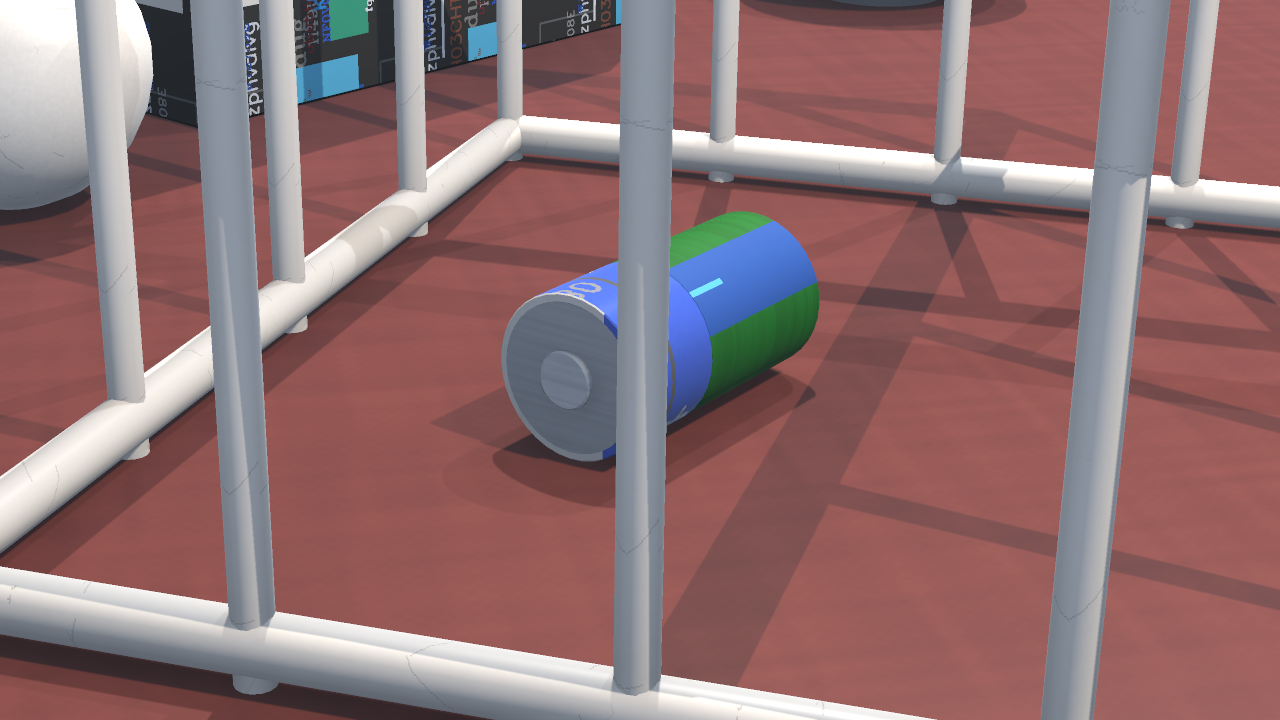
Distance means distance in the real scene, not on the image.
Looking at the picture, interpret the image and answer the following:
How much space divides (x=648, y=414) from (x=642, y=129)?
0.102 feet

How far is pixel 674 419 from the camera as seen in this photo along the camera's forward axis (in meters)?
0.320

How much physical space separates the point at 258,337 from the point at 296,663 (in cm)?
3.9

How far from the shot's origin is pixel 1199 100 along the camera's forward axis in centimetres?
41.6

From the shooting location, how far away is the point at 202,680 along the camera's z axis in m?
0.256

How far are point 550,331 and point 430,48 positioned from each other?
23.5 centimetres

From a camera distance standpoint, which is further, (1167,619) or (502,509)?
(502,509)

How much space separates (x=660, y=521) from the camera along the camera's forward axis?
0.231 meters

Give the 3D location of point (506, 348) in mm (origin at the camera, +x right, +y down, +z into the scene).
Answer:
(-20, -2, 318)

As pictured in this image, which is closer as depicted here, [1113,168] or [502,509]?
[1113,168]

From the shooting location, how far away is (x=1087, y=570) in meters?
0.217

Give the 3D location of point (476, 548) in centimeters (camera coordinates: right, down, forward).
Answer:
(-2.2, 2.6, 29.0)

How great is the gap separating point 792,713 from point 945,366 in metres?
0.131

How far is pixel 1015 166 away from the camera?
1.418ft

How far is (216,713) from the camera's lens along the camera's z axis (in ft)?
0.817

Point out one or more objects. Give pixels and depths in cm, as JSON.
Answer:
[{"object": "battery", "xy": [713, 332], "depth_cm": 31.9}]

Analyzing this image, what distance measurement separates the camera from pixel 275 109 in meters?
0.350

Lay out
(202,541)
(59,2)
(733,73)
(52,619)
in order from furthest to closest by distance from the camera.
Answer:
(733,73) → (59,2) → (202,541) → (52,619)
